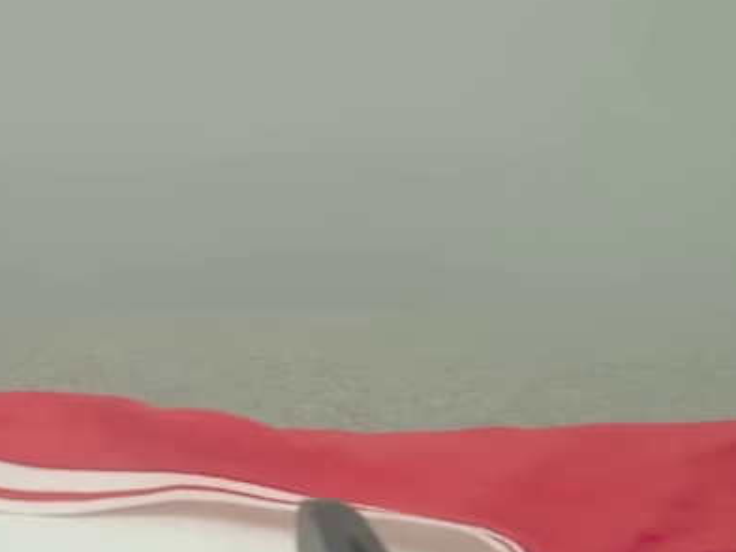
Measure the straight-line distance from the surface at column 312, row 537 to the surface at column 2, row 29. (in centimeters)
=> 60.2cm
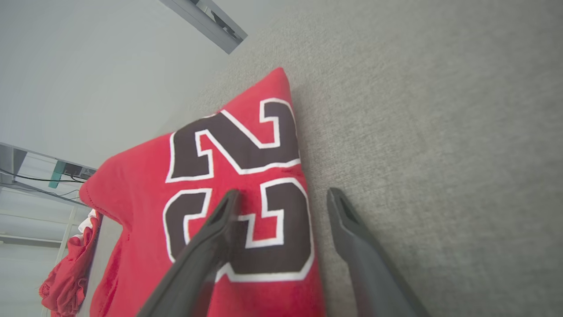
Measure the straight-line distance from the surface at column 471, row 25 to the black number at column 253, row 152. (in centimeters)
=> 9.9cm
